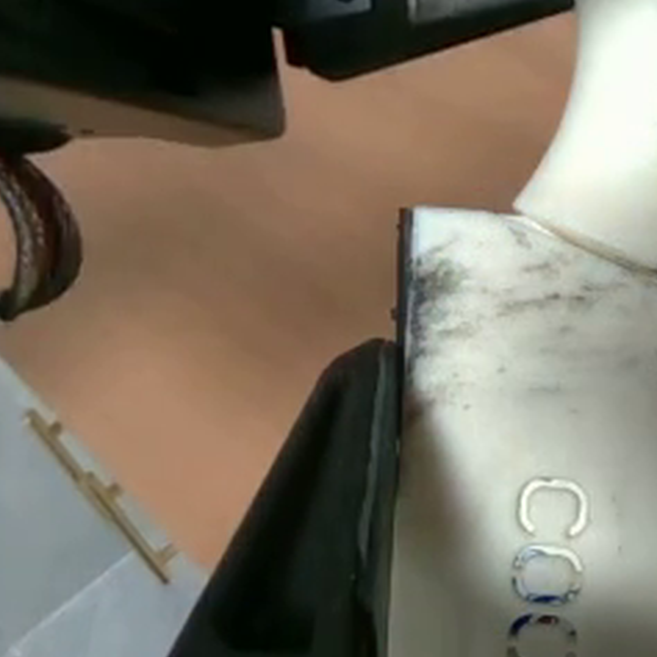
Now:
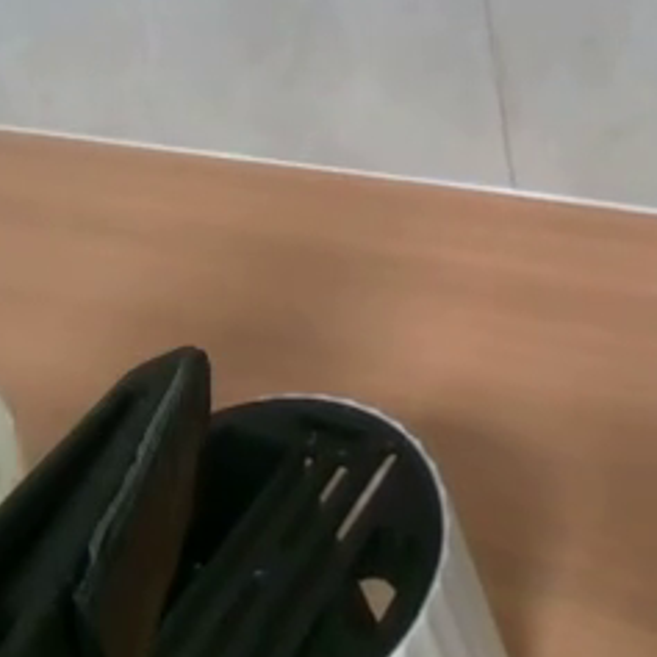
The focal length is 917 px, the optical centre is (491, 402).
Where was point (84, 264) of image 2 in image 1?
[470, 73]
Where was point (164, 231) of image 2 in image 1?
[559, 59]
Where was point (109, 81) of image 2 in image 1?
out of view
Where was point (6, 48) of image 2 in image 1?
out of view
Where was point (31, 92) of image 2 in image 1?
out of view
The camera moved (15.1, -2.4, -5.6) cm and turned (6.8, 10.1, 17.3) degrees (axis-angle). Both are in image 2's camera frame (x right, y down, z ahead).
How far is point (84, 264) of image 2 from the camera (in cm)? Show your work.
Same point in image 1: (470, 73)
Lens distortion: small
Corrected for the turn = (470, 73) rotated by (-6.8, -10.1, -17.3) degrees = (230, 228)
Disparity in x = 230 - 84 = 146 px
Pixels from centre = 230 - 491 = -261 px
Depth = (focal length × move right - pixels from centre × move ahead) / disparity = (917 × 15.1 - (-261) × (-5.6)) / 146 = (13846.7 - 1461.6) / 146 = 12385.1 / 146 = 84.8 cm
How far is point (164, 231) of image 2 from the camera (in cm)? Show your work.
Same point in image 1: (559, 59)
Lens distortion: small
Corrected for the turn = (559, 59) rotated by (-6.8, -10.1, -17.3) degrees = (313, 193)
Disparity in x = 313 - 164 = 149 px
Pixels from centre = 313 - 491 = -178 px
Depth = (focal length × move right - pixels from centre × move ahead) / disparity = (917 × 15.1 - (-178) × (-5.6)) / 149 = (13846.7 - 996.8) / 149 = 12849.9 / 149 = 86.2 cm
